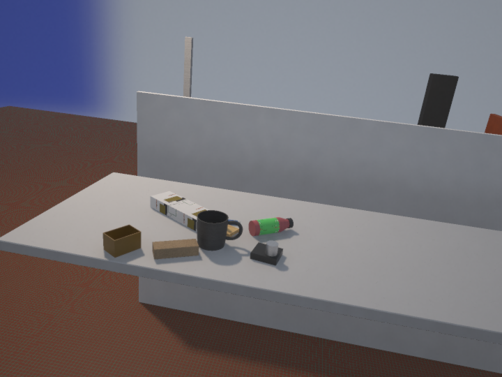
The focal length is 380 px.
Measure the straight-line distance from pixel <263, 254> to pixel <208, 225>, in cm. 16
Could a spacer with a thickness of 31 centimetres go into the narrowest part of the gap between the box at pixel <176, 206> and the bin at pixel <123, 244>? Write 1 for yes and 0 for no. 0
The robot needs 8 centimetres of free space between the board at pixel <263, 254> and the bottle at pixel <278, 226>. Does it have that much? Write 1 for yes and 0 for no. 0
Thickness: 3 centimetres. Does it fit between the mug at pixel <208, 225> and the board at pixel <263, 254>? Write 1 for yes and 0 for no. 1
